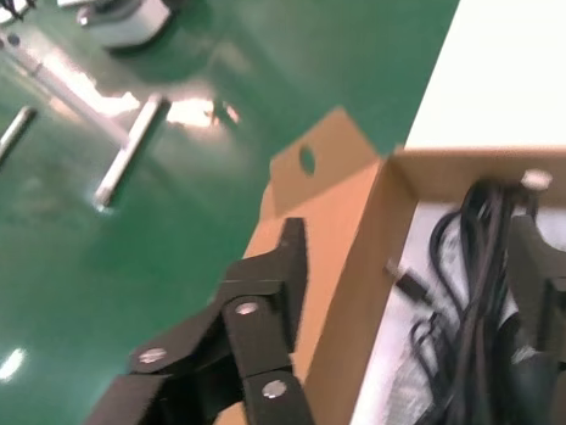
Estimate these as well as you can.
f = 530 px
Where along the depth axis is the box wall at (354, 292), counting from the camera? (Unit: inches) Estimated at 12 in.
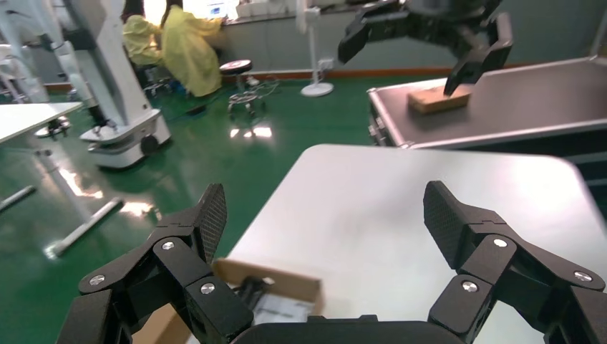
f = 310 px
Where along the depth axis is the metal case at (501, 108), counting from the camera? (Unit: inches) Estimated at 55 in.
